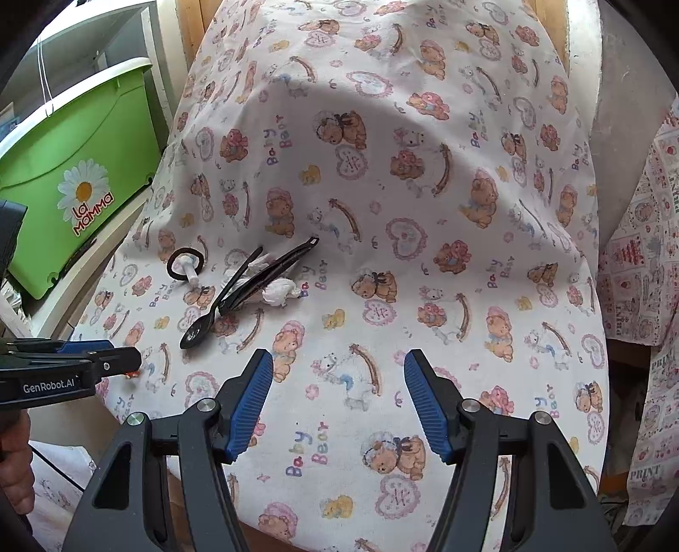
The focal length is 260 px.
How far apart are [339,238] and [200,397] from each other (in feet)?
0.543

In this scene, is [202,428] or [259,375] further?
[259,375]

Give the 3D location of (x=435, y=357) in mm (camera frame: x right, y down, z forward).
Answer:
(66, 49, 165)

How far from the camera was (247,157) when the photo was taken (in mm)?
191

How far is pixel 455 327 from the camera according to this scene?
0.586ft

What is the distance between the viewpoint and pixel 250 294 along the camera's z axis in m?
0.196

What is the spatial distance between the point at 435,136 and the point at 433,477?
0.688ft

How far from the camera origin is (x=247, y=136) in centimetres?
17.9

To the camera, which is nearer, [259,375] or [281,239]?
[259,375]

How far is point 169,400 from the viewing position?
155mm

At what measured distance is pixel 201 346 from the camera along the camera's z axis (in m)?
0.186

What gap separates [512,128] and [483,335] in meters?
0.187

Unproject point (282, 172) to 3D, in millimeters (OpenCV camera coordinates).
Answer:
(-45, -90, 190)

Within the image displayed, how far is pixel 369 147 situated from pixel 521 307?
0.177 metres

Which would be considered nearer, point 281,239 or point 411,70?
point 411,70

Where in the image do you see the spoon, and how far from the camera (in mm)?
(200,331), 182 mm

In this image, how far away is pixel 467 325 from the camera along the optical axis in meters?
0.178

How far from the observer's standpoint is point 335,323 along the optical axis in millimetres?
190
